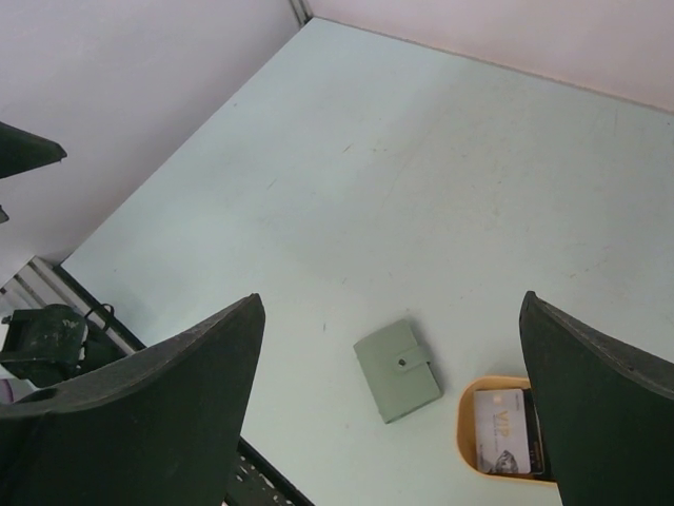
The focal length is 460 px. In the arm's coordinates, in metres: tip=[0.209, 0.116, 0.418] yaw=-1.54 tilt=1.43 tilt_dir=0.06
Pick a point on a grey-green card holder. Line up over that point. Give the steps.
Grey-green card holder: pixel (393, 357)
Where the gripper would land: (473, 454)
Gap right in the picture ≈ -0.086 m
Gap up in the picture ≈ 0.109 m
Picture right, in the arm's axes = (cos(yaw), sin(yaw)) = (cos(-1.54), sin(-1.54)) = (0.031, -1.000)
Picture up, in the arm's axes = (-sin(yaw), cos(yaw)) = (1.000, 0.031)
Move = gap right · picture right + gap up · picture up = -0.086 · (0.031, -1.000) + 0.109 · (1.000, 0.031) = (0.106, 0.089) m
Target = tip + move = (0.209, 0.116) + (0.106, 0.089) = (0.315, 0.205) m
Distance to move = √(0.106² + 0.089²) = 0.138 m
Already lined up (within 0.02 m)? 0.138 ≥ 0.02, so no
